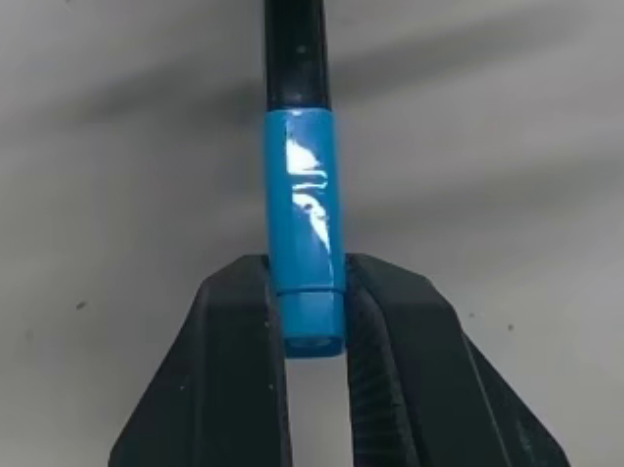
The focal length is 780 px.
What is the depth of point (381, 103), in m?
0.18
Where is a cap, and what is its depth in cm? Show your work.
Pixel: (303, 218)
Opposite edges: (296, 109), (314, 356)
Size in the image = √((314 - 296)² + (356 - 109)²) = 248 px
True size ≈ 3.3 cm
Depth = focal length · true size / size in the image = 780 · 3.3 / 248 = 10.4 cm
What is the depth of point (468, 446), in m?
0.07
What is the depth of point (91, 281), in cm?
18.7
